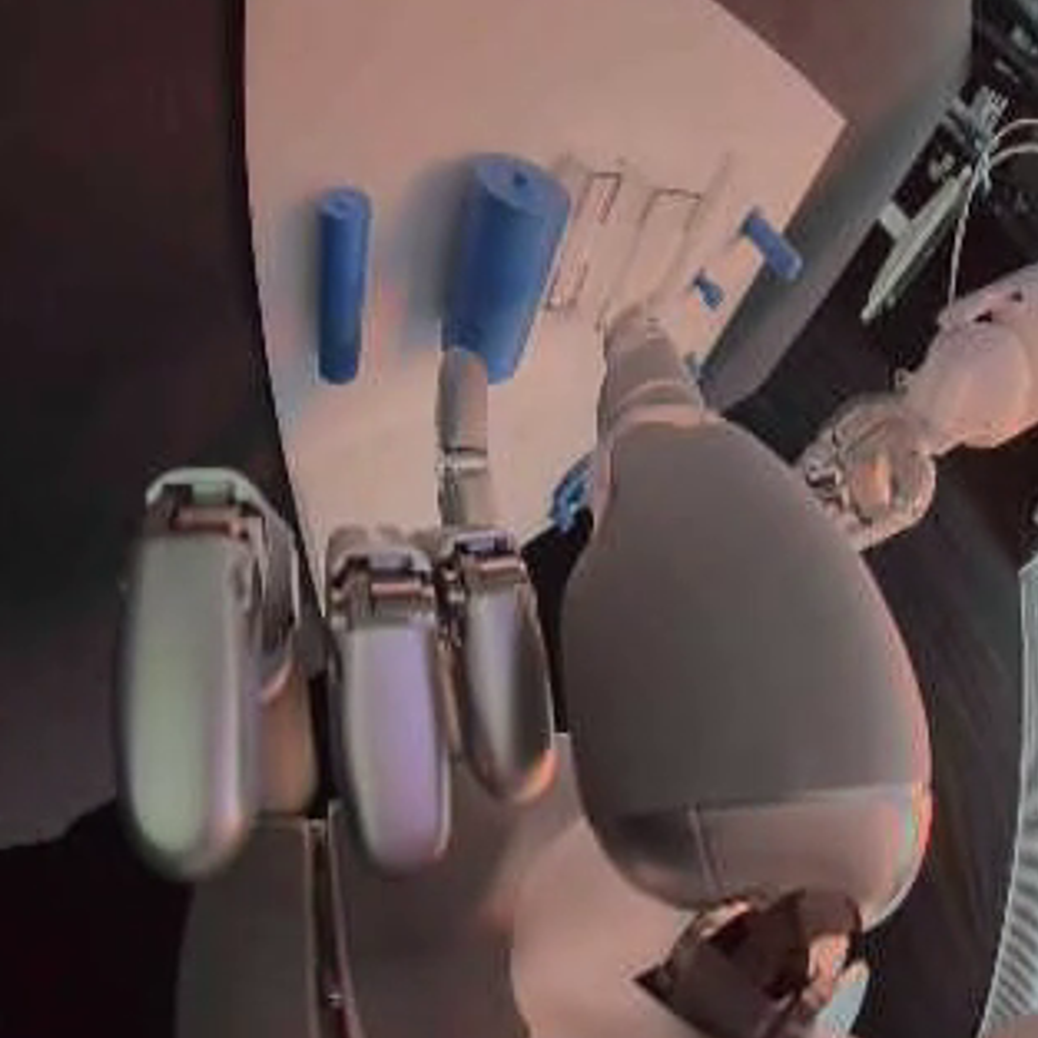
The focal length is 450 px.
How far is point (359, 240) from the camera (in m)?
0.107
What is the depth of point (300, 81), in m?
0.079
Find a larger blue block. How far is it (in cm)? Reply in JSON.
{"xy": [515, 217], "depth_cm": 11.8}
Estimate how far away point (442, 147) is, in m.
0.119
